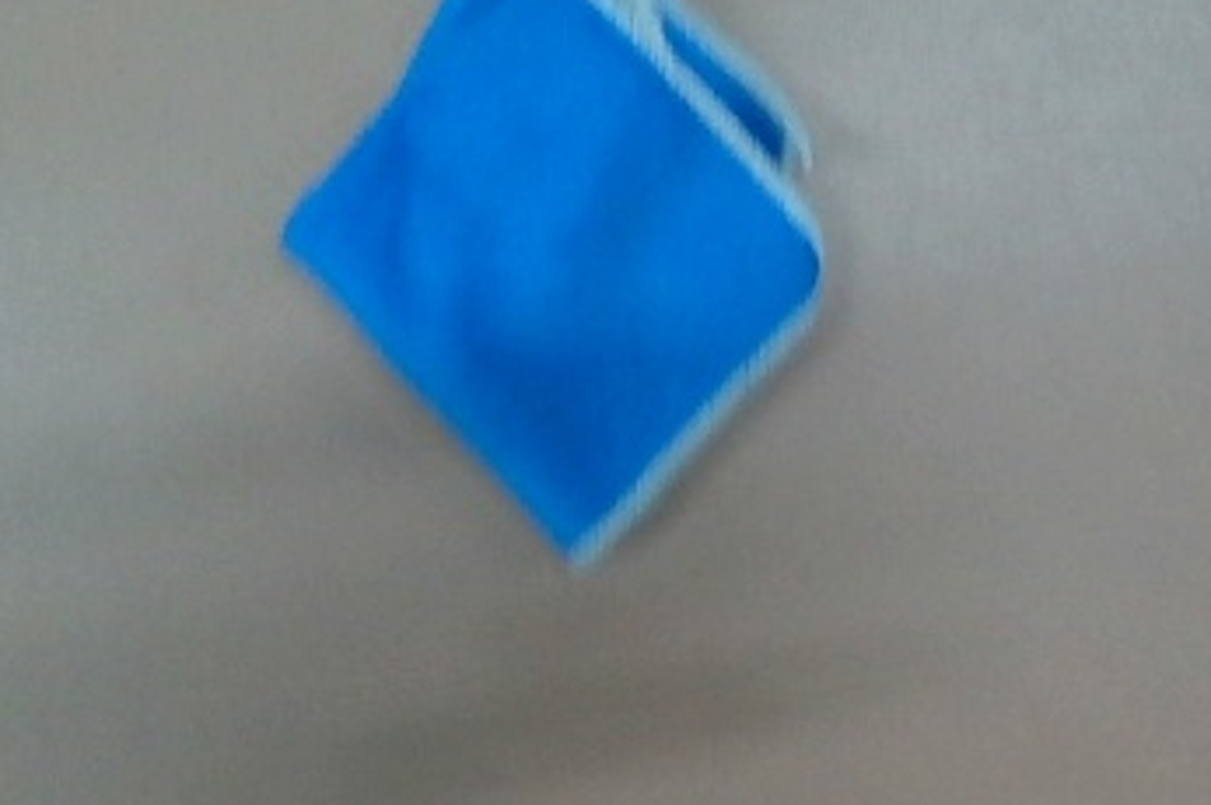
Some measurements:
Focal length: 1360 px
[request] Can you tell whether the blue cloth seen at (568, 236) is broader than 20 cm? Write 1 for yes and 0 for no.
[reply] 0
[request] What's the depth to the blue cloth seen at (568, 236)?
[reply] 40.2 cm
